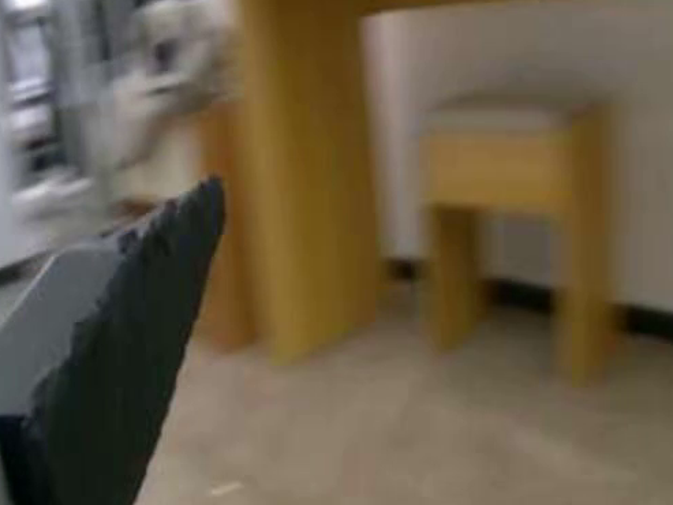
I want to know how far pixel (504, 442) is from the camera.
~1.17 m
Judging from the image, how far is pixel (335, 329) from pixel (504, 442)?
~0.55 m
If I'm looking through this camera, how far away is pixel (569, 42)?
~1.38 m
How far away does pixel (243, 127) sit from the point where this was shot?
~1.53 m
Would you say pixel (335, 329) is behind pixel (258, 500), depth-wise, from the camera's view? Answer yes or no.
Yes
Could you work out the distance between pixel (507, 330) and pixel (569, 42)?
~0.52 m
